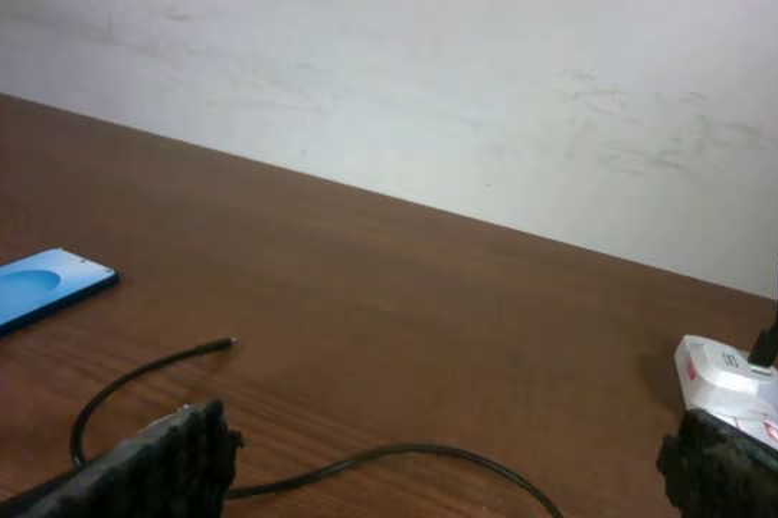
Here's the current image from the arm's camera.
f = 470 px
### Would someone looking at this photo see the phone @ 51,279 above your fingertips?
Yes.

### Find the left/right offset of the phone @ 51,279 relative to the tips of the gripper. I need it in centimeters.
Left by 32.3 cm.

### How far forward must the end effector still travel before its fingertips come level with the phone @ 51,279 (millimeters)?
Roughly 253 mm.

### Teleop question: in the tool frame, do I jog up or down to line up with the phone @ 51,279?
Down.

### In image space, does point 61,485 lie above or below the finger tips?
Below.

